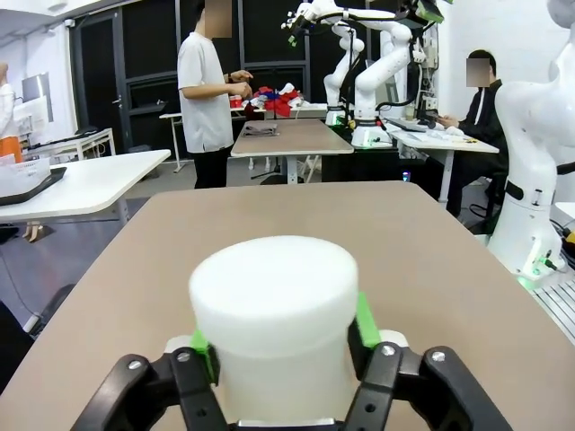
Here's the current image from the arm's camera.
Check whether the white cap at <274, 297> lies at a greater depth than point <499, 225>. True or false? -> false
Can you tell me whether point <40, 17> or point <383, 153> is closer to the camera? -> point <383, 153>
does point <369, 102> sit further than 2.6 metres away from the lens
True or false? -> false
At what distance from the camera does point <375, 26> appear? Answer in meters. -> 1.38 metres
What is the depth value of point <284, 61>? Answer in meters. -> 3.96 metres
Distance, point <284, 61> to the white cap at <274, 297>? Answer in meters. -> 4.42 metres
